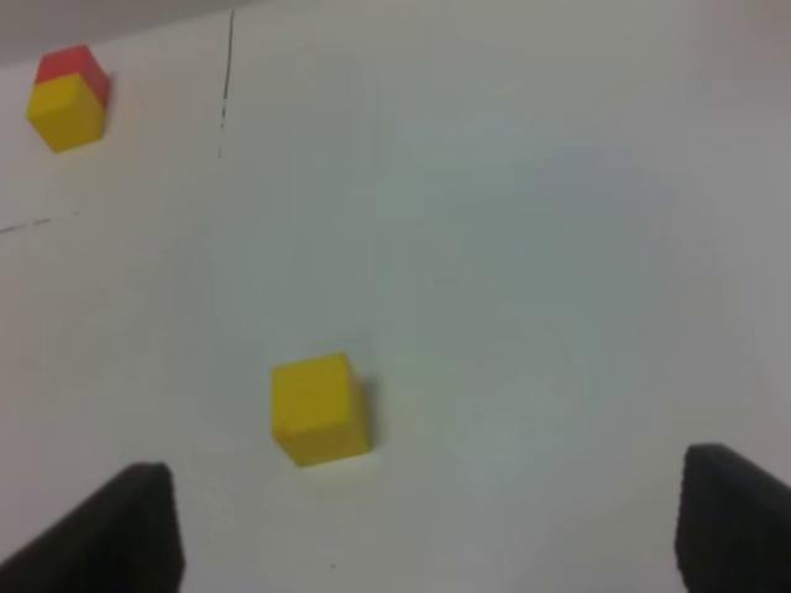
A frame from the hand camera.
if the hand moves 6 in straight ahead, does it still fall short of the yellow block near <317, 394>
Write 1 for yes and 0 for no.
1
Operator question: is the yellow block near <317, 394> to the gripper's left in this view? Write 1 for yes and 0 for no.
1
